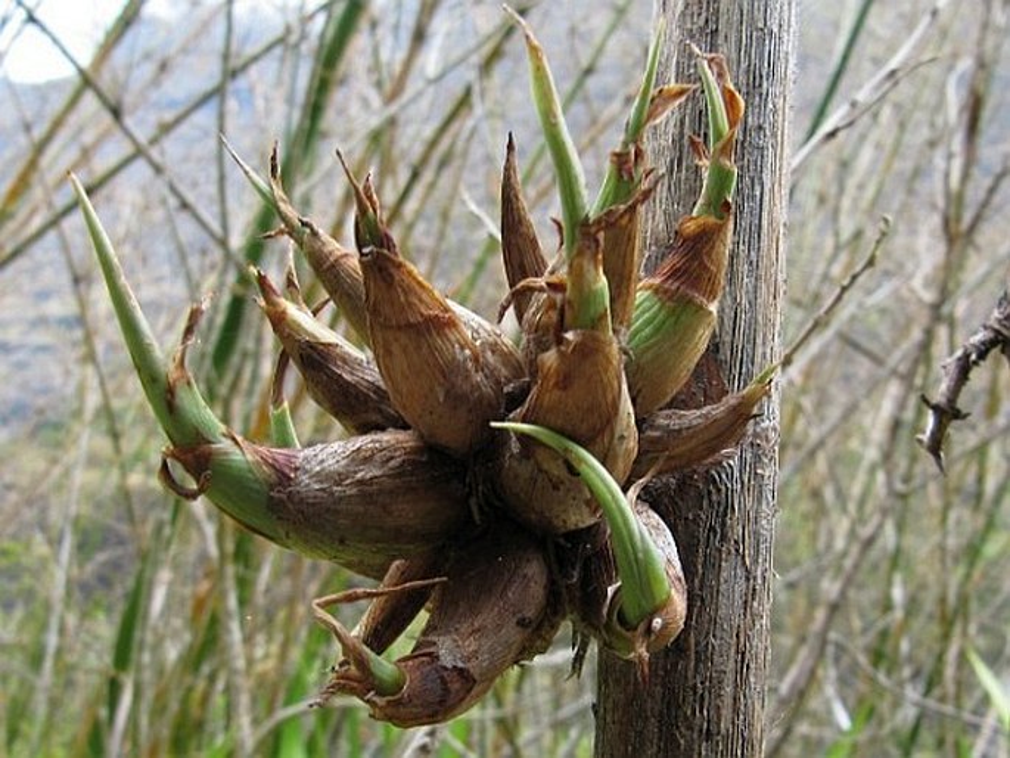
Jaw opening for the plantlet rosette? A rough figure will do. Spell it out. one hundred millimetres
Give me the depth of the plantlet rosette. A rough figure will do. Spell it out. two hundred seventy-six millimetres
